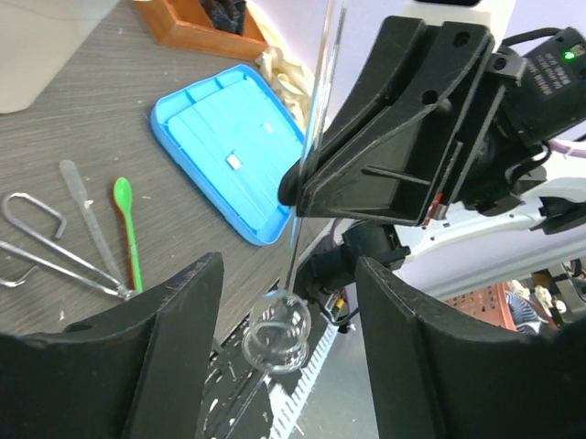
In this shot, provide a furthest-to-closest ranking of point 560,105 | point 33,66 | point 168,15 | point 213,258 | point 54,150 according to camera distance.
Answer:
point 168,15
point 54,150
point 33,66
point 560,105
point 213,258

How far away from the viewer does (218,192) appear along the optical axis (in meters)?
0.467

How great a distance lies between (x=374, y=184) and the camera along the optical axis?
16.8cm

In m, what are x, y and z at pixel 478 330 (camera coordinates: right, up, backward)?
(0.037, -0.022, -0.071)

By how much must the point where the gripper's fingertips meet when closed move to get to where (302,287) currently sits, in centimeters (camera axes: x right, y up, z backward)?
(1.6, -8.1, -38.0)

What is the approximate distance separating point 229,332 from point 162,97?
1.043 ft

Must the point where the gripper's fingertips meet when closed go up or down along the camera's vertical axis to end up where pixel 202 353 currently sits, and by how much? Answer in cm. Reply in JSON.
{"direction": "down", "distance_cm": 2.6}

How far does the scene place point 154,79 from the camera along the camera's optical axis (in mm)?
481

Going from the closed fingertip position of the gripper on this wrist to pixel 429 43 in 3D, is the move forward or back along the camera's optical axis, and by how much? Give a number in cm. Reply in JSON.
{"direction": "forward", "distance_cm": 3.2}

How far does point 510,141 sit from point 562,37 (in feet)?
0.227

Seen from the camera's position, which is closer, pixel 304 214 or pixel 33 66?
pixel 304 214

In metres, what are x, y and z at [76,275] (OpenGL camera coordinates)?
(-0.179, -0.045, -0.294)

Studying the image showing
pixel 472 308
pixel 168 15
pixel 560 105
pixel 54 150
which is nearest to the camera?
pixel 560 105

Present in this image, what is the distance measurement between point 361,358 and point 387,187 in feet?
1.569

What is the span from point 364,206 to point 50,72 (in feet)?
0.938

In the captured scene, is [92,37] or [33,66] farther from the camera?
[92,37]

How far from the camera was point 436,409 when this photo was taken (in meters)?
0.068

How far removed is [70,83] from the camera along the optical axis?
0.375 metres

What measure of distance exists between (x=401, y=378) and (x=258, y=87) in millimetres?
677

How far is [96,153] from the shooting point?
364 mm

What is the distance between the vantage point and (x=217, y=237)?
44.7 centimetres

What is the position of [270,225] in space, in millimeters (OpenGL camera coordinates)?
(-33, -6, -534)

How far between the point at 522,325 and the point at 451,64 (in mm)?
1031

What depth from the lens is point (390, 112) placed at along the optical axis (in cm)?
16.4

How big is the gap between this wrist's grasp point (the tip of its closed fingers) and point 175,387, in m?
0.070

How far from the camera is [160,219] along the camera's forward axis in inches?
15.39

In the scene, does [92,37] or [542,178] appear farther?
[92,37]
